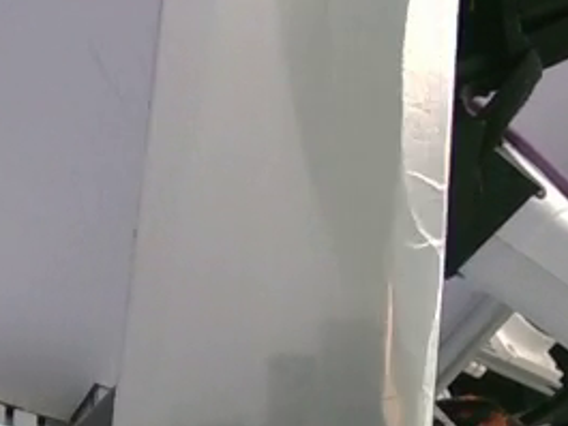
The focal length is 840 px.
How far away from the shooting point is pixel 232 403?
0.10 meters

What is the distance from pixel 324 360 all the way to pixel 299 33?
43 millimetres

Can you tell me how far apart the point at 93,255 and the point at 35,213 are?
0.06m

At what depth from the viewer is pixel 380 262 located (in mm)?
103

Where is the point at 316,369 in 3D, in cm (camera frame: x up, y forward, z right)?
(-1.9, 10.1, 0.4)

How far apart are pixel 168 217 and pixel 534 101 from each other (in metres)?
0.68

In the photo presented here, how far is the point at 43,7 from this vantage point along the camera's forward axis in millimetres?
600

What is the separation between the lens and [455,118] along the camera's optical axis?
1.086 ft

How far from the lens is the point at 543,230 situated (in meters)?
0.37

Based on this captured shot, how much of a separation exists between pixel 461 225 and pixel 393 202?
0.25m

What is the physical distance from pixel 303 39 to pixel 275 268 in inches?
1.19

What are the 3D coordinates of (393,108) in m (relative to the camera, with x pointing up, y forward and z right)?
(0.013, 0.108, 0.014)

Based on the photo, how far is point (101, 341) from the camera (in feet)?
2.48

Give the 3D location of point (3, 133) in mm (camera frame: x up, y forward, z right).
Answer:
(59, 638, -212)

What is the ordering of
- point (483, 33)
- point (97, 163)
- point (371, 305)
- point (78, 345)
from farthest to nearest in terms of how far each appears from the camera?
1. point (78, 345)
2. point (97, 163)
3. point (483, 33)
4. point (371, 305)

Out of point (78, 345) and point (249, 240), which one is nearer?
point (249, 240)

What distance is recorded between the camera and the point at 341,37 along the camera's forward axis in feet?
0.36

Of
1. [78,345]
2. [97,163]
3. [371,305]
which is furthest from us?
[78,345]

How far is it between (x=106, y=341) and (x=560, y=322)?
46.9cm

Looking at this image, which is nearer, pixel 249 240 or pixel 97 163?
pixel 249 240

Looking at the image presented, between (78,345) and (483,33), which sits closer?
(483,33)

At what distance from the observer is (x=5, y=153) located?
64.5 centimetres

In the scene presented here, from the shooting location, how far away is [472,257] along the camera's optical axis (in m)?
0.36
